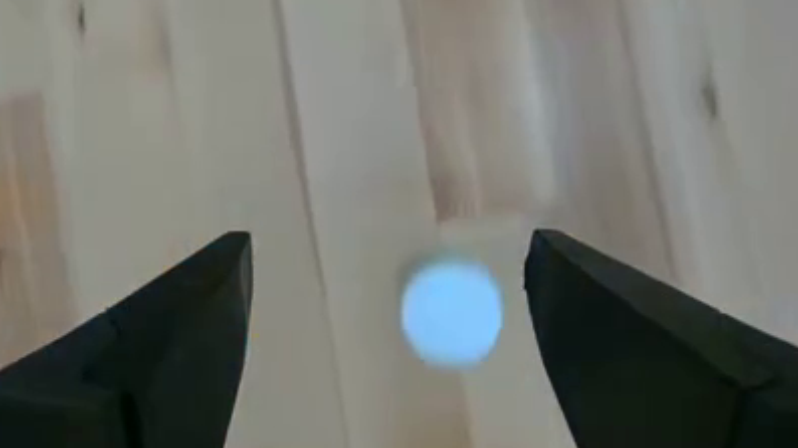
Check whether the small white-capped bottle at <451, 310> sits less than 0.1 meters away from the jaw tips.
Yep.
